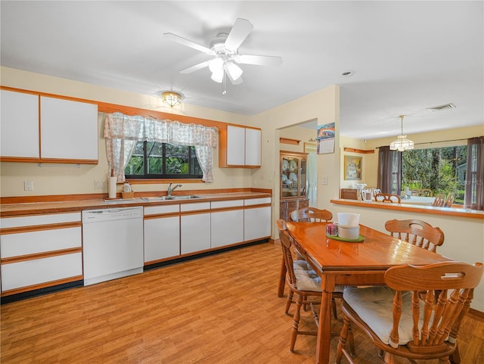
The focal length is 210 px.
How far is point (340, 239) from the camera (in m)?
1.657
